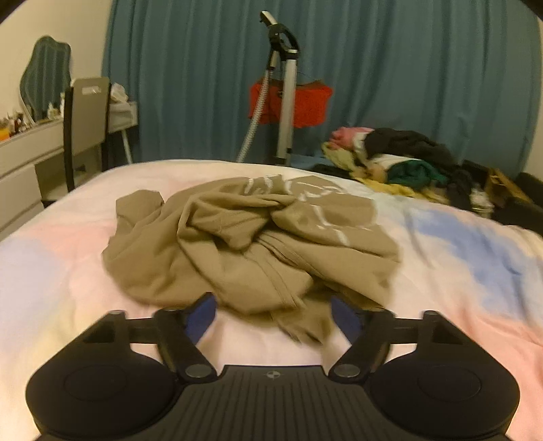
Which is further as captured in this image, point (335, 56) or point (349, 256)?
point (335, 56)

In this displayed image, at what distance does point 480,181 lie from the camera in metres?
1.10

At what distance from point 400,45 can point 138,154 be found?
1.78m

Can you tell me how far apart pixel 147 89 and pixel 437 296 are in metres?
1.75

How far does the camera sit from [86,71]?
3.580 ft

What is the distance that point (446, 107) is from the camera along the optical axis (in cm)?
101.6

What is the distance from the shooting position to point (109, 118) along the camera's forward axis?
1102mm

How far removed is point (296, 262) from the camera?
0.582 ft

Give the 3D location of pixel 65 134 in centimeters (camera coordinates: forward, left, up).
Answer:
(76.5, 90.5, 44.8)

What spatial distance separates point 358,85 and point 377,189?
25.75 inches

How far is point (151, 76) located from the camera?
1.23 metres

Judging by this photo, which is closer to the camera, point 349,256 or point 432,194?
point 349,256

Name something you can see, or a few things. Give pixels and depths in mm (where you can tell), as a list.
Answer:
- tan garment [251, 251]: 186 mm
- dresser [20, 149]

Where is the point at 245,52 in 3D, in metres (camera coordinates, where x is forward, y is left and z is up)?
(1.112, 0.149, 1.009)

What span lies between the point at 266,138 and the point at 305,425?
1.27 metres

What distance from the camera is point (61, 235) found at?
26.4 cm

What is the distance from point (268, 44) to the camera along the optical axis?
3.522 ft
